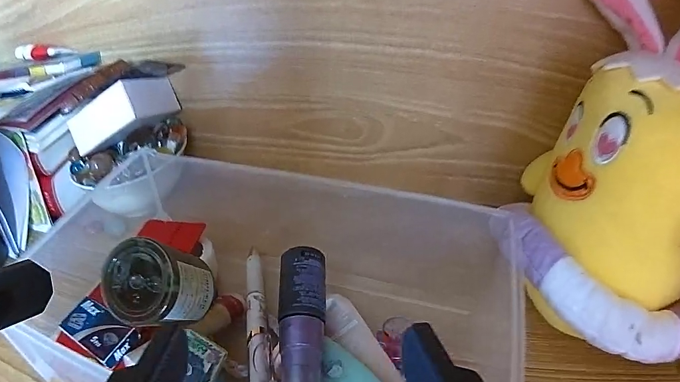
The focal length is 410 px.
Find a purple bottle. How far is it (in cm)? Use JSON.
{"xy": [301, 293], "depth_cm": 21.4}
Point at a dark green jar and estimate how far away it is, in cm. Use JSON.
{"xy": [150, 282], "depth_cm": 17.2}
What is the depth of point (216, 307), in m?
0.235
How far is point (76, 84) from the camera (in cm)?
31.7
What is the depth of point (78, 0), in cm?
30.7
